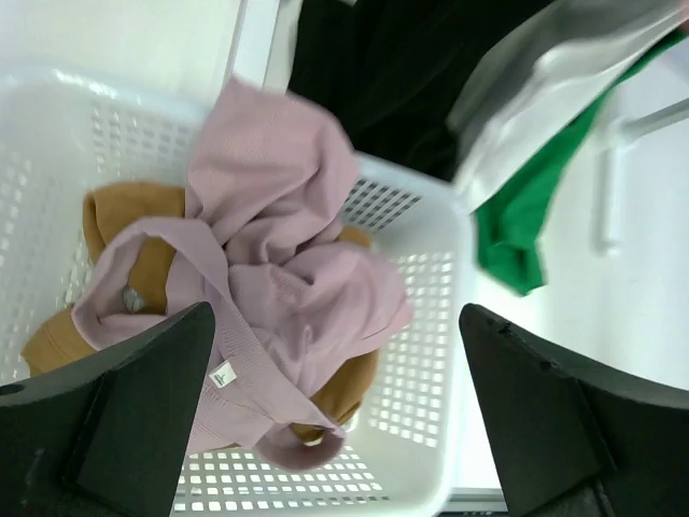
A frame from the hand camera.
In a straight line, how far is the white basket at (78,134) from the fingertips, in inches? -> Approximately 9 inches.
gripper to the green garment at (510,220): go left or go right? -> Right.
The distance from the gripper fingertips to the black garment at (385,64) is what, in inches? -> Approximately 12 inches.
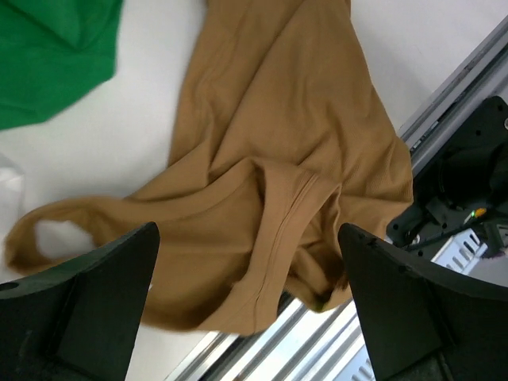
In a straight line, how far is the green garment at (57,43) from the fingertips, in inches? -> Approximately 10 inches.
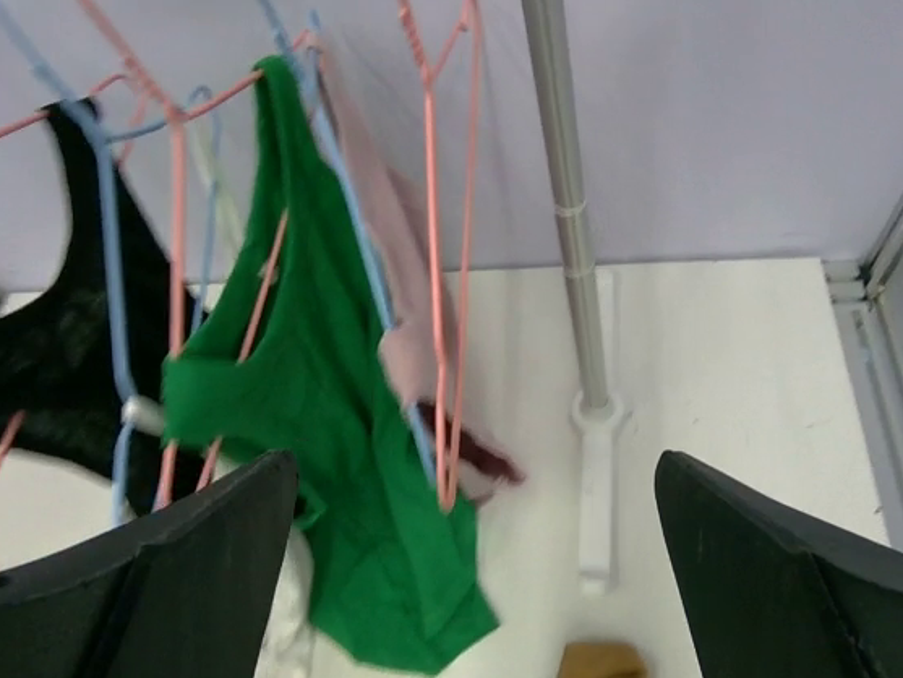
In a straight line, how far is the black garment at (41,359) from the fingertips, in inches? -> Approximately 16 inches.
